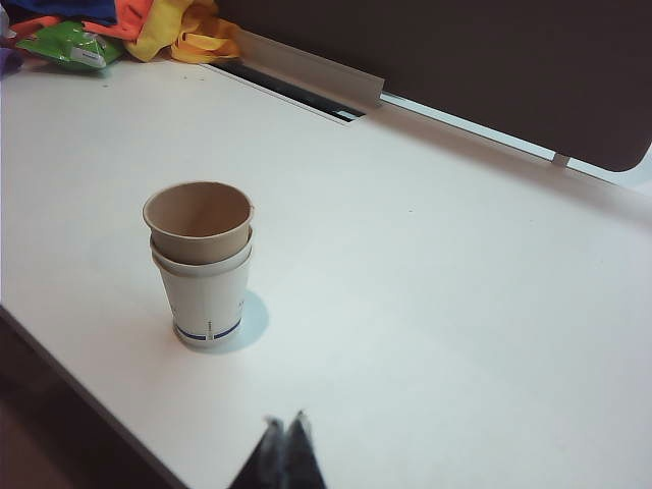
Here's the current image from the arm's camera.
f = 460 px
The tan-brown cup at (198, 221) less wide than 1.8 inches? (yes/no)

no

Can you estimate how far the tan-brown cup at (198, 221) is from the white cup at (205, 292)? Answer in a sentence.

I'd say 2.6 inches.

Estimate the camera's range to the white cup at (205, 292). Answer in a sentence.

I'd say 13.3 inches.

